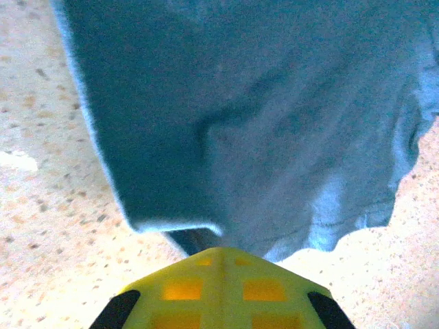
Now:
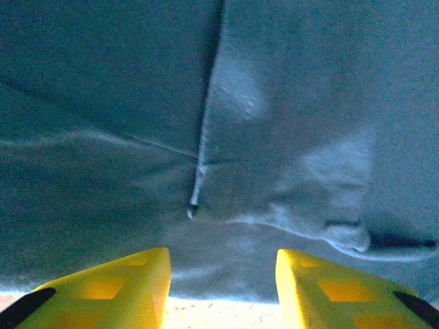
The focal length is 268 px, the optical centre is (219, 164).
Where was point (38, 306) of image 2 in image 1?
on the gripper
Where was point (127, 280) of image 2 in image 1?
on the gripper
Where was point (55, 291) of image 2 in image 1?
on the gripper
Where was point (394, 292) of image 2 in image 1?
on the gripper
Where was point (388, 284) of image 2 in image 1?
on the gripper
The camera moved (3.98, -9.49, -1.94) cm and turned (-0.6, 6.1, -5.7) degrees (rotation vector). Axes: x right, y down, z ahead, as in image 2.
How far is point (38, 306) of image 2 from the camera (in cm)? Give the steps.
In image 1: it moves with the camera, so can't triangulate
Estimated depth ≈ 5.8 cm
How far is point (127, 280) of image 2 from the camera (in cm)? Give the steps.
In image 1: it moves with the camera, so can't triangulate
Estimated depth ≈ 6.9 cm
